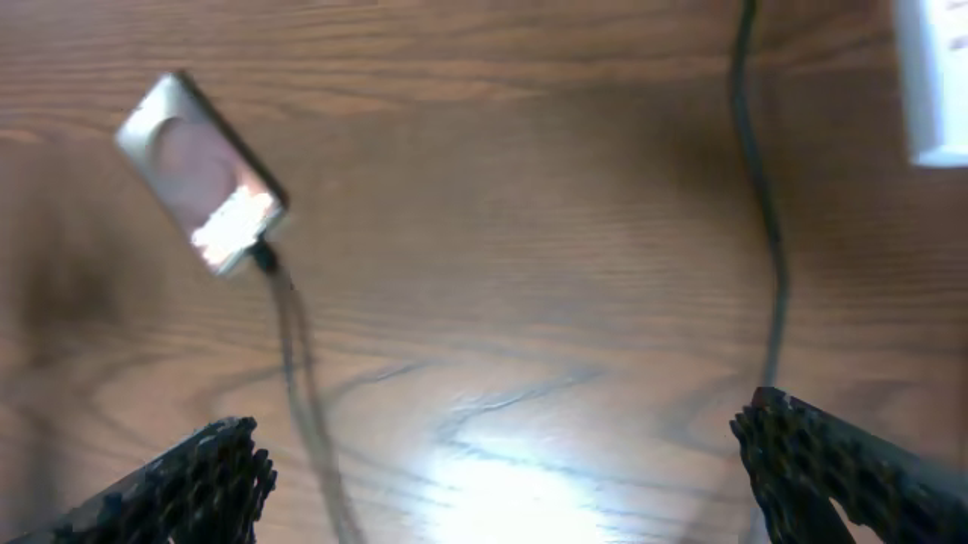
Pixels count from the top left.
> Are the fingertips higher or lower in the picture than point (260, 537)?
In the picture, the fingertips appear higher than point (260, 537).
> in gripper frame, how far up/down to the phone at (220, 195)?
In the end effector's frame, the vertical correction needed to align with the phone at (220, 195) is 0.030 m down.
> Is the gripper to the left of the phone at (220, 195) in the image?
Nope.
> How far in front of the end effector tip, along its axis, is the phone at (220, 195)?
The fingertips would draw level with the phone at (220, 195) after a forward move of 0.283 m.
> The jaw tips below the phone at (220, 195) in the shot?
Yep.
